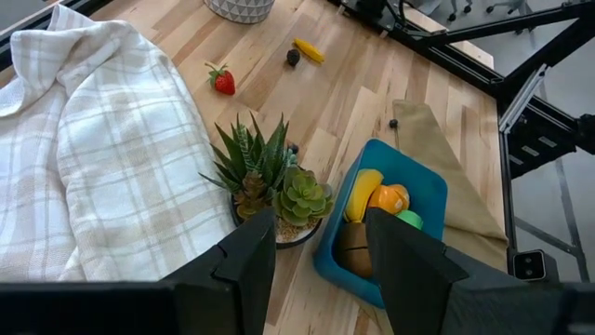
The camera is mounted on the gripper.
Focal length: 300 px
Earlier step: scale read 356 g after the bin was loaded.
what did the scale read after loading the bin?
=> 356 g
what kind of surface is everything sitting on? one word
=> Table
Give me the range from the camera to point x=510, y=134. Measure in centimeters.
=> 76.6
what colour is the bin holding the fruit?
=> Teal blue
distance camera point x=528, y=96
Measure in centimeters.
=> 64.8
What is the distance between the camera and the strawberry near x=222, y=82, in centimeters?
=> 42.5
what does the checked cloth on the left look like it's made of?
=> It looks like a soft woven fabric, probably cotton.
